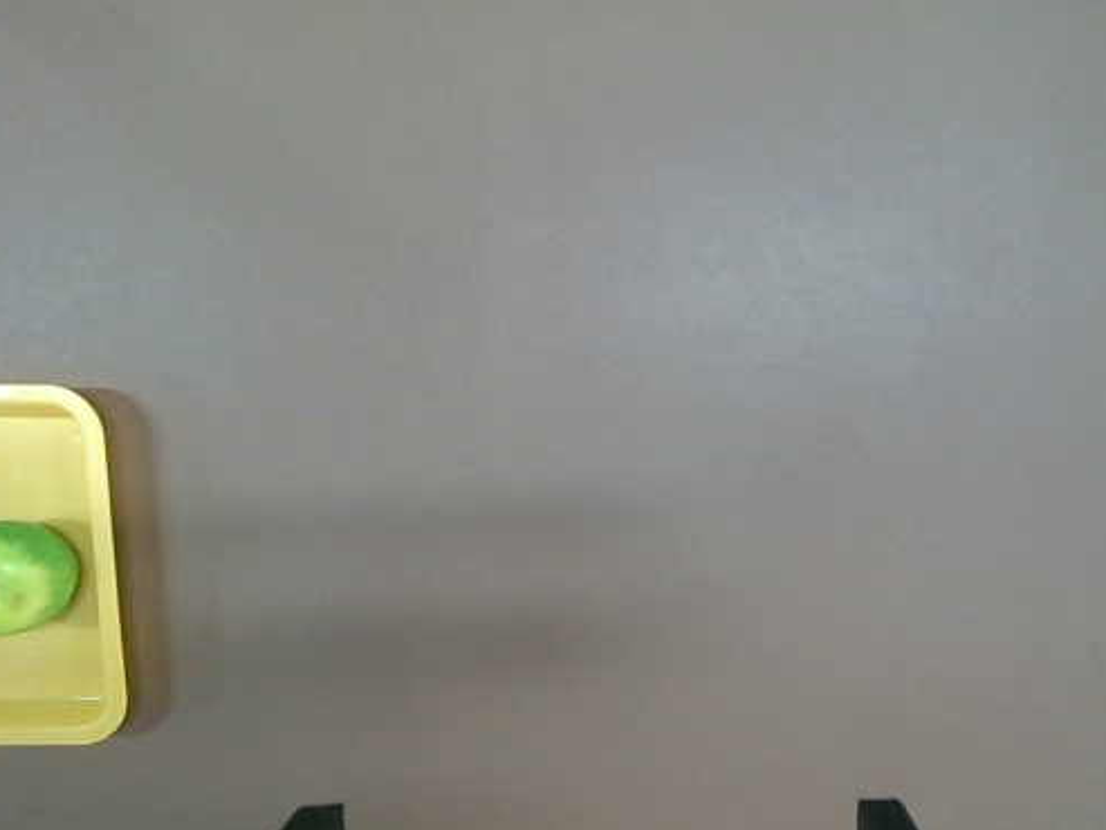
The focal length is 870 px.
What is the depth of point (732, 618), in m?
0.654
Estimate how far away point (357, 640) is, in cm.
65.4
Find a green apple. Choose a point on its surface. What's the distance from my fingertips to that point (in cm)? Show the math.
Where the fingertips would meet: at (603, 817), depth ≈ 16.4 cm
Green apple: at (10, 575), depth ≈ 57.5 cm
Ahead = object depth - fingertip depth = 57.5 - 16.4 = 41.1 cm
Right of the fingertips ≈ -42.4 cm
Down from the fingertips ≈ -1.0 cm
Straight-line distance = sqrt(ahead^2 + right^2 + down^2) = sqrt(41.1^2 + (-42.4)^2 + (-1.0)^2) = 59.1 cm
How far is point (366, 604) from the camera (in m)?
0.650
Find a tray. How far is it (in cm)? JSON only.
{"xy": [19, 447], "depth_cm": 62.8}
